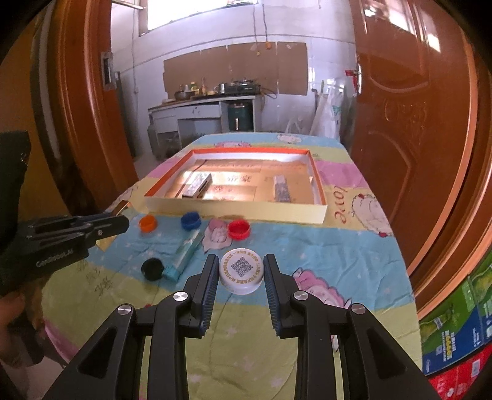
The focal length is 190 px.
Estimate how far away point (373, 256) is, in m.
0.20
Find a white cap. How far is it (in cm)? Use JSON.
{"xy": [240, 271], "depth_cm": 11.4}
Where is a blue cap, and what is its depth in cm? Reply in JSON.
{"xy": [191, 221], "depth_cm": 28.1}
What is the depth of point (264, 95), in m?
1.83
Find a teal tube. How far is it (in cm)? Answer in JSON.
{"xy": [184, 255], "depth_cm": 22.3}
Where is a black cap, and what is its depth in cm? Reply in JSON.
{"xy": [152, 268], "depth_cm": 20.8}
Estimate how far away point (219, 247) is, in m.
0.24
